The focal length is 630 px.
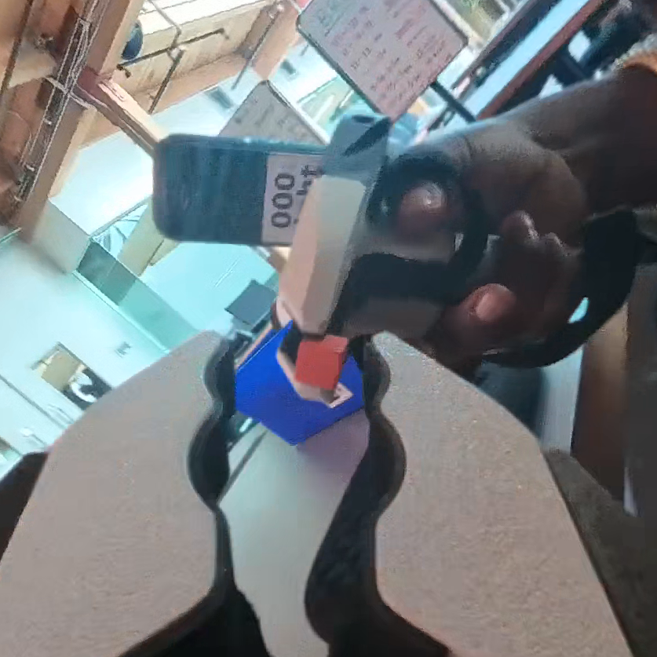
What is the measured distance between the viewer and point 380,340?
0.398 feet

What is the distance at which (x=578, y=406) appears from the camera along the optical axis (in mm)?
281

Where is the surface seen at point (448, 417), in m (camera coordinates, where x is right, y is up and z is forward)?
(0.019, -0.015, 0.101)

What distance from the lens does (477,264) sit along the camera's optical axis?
0.206 metres

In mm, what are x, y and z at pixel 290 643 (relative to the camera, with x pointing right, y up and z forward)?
(-21, -171, 324)

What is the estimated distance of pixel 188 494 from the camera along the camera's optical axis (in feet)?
0.273

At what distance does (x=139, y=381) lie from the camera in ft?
0.351

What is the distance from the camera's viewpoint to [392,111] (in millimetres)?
1574

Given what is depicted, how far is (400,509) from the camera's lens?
82 mm

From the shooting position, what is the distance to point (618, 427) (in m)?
0.277

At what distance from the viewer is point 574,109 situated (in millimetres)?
270
